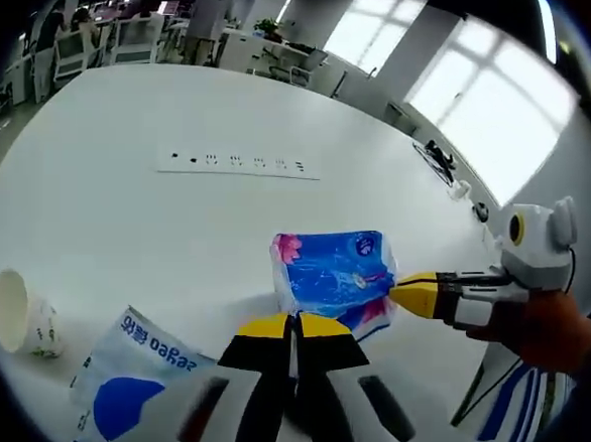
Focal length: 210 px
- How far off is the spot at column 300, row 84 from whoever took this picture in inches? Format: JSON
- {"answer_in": 93.9}
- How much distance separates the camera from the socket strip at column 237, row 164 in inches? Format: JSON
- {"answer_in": 13.3}
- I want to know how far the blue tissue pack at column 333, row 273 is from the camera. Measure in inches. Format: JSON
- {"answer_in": 6.4}
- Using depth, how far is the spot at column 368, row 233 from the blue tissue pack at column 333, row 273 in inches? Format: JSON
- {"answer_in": 2.4}
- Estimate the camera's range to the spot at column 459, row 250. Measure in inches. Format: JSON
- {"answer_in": 22.0}
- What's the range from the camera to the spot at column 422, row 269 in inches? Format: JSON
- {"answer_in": 15.3}
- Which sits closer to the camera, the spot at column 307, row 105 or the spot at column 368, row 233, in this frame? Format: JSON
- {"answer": "spot at column 368, row 233"}
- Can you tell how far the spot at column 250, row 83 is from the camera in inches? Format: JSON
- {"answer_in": 24.4}
